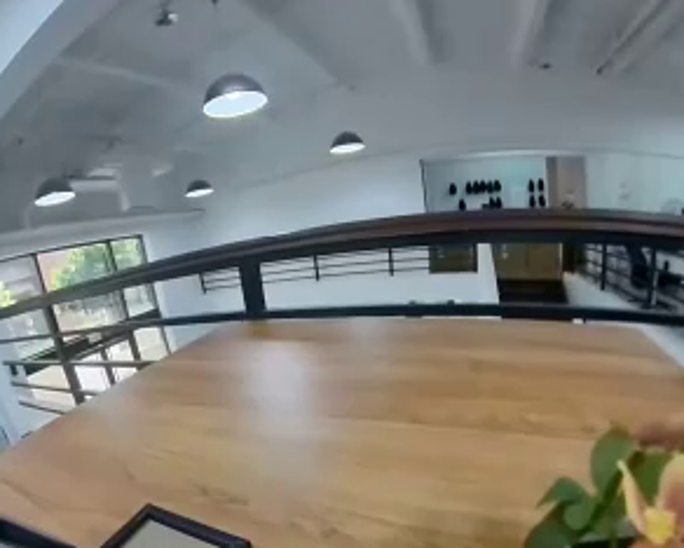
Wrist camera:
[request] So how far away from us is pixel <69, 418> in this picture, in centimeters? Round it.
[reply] 43 centimeters.
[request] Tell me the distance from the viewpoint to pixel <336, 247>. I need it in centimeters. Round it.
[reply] 99 centimeters.
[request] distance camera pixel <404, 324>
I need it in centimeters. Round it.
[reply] 79 centimeters.
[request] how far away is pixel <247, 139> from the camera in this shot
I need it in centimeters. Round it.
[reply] 609 centimeters.
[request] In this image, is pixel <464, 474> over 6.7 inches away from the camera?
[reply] Yes.
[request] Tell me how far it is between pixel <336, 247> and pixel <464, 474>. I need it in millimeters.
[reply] 754 millimeters.
